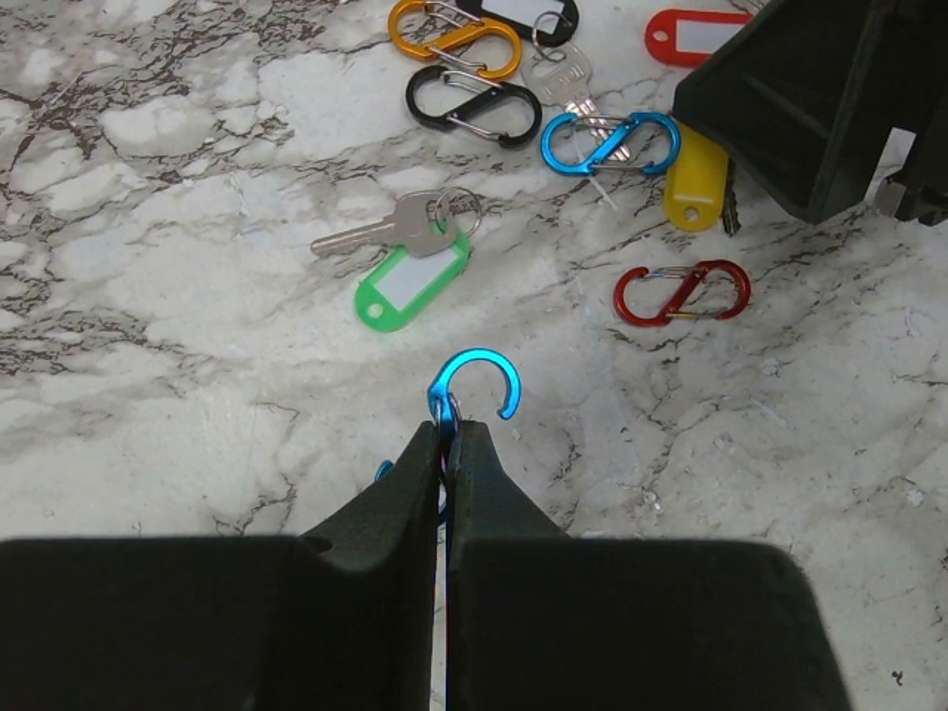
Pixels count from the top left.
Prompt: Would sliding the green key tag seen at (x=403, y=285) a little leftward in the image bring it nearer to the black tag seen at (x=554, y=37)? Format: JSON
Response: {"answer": "no"}

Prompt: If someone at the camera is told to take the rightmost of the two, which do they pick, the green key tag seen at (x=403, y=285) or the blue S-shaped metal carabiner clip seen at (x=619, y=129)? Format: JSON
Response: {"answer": "the blue S-shaped metal carabiner clip"}

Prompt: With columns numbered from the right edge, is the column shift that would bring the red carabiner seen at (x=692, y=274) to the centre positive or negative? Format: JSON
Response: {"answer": "positive"}

